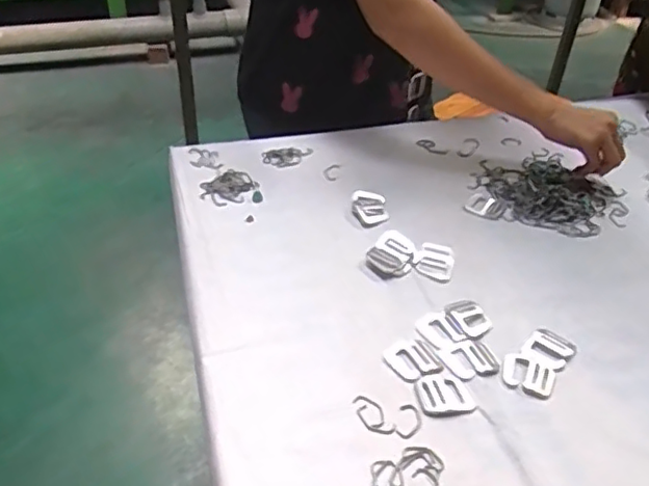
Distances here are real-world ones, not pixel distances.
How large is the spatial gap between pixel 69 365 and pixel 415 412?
1.319 m

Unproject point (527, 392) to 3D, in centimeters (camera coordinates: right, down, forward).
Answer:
(18.3, 13.4, 56.2)

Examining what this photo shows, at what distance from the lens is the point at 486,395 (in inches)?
21.83

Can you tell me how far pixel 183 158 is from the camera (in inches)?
33.95

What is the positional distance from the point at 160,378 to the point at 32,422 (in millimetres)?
307

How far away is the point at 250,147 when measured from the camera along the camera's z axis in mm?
898

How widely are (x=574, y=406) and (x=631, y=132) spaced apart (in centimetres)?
61.8

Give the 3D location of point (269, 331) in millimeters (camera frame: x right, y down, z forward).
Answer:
(-53, 86, 608)

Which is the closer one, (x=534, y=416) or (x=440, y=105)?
(x=534, y=416)

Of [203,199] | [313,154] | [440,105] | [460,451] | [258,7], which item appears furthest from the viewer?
[440,105]

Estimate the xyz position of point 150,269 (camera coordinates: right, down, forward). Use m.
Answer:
(-0.550, 0.084, 1.974)

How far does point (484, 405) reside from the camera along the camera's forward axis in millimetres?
544

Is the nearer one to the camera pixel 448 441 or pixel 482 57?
pixel 448 441

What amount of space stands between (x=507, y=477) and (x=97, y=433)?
1.220 m

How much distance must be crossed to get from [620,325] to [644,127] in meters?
0.516

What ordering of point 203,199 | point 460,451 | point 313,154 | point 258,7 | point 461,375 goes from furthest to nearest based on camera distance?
point 258,7 → point 313,154 → point 203,199 → point 461,375 → point 460,451

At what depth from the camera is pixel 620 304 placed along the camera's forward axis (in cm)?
66.0

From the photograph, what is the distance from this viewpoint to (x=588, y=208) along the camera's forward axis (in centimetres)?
80.0

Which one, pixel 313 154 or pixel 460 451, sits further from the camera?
pixel 313 154

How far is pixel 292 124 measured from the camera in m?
1.103

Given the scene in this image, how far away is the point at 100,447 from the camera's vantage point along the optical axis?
144.0cm

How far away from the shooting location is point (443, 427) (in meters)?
0.530

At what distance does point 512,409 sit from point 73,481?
1.160 metres
